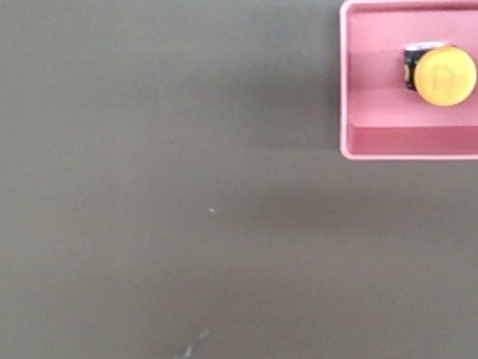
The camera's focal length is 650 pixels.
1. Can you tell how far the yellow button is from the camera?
16.6 inches
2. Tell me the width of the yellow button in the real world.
1.6 inches
